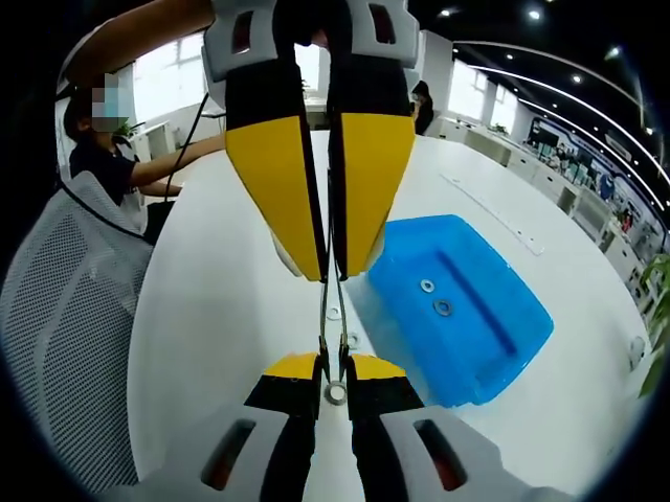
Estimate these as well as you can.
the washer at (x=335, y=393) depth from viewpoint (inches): 5
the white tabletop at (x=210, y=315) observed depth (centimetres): 17
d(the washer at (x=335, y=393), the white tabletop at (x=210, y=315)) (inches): 5
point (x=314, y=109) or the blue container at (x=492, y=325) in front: blue container at (x=492, y=325)
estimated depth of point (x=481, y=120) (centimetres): 369
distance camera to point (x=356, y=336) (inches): 7
